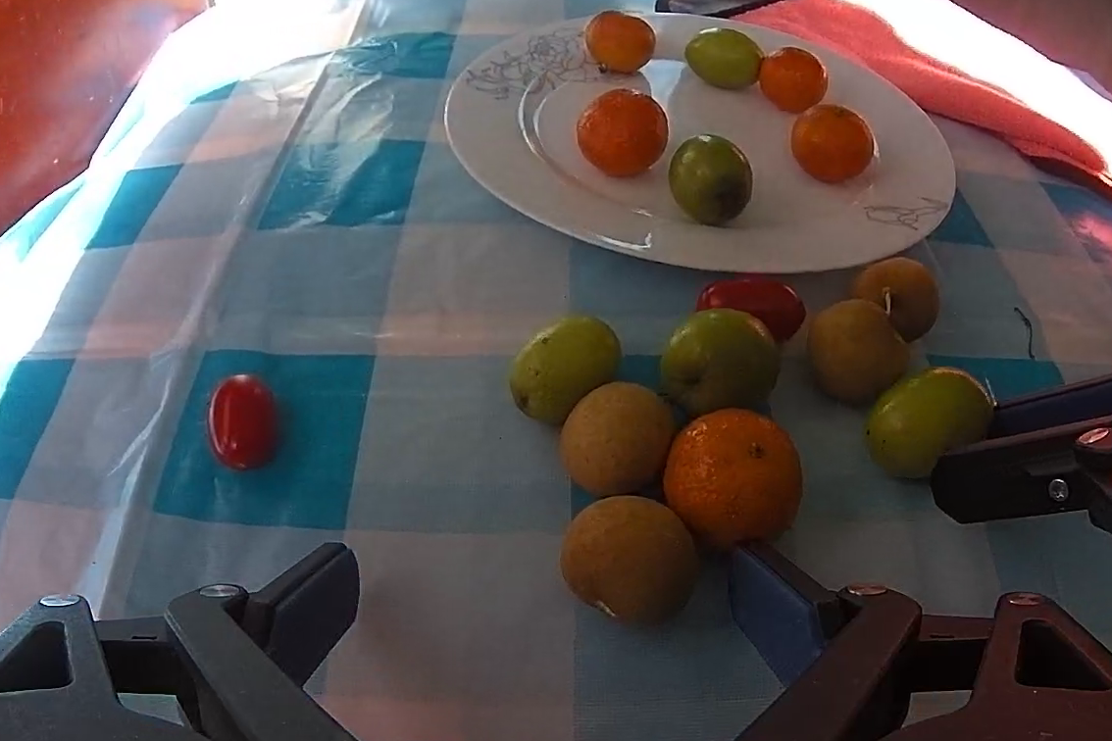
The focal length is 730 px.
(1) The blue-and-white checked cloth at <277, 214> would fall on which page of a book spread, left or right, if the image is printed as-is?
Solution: left
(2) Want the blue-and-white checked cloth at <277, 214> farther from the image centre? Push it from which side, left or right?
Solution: right
